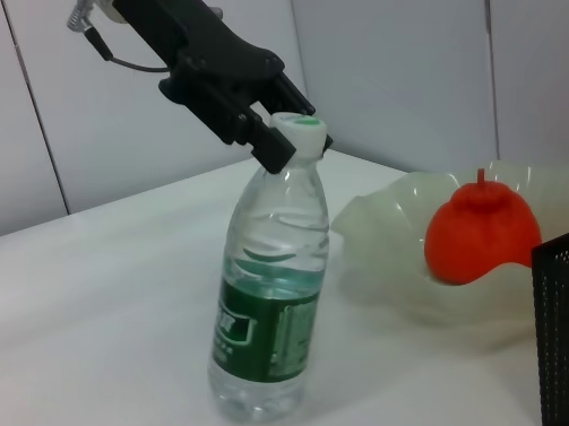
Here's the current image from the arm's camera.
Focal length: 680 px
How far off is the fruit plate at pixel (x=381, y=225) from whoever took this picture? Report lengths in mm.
584 mm
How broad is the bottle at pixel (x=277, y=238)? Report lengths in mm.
58 mm
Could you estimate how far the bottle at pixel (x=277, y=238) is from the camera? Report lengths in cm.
37.9 cm
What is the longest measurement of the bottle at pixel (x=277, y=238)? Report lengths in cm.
19.3 cm
